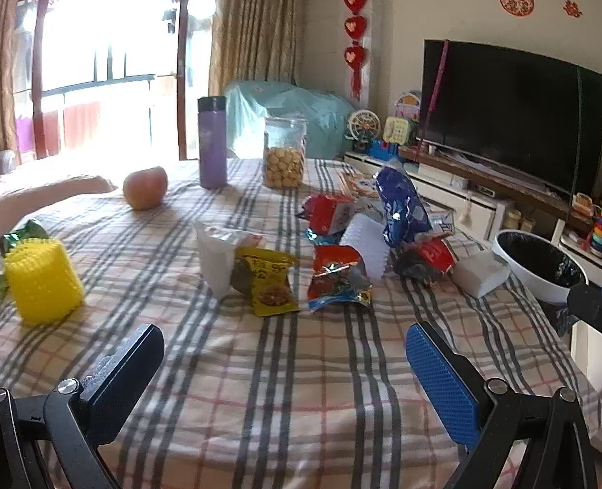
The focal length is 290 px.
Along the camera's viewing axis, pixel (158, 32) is 2596 mm out.
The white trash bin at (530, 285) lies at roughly 316 mm from the camera.
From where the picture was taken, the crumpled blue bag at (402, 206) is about 310 mm away.
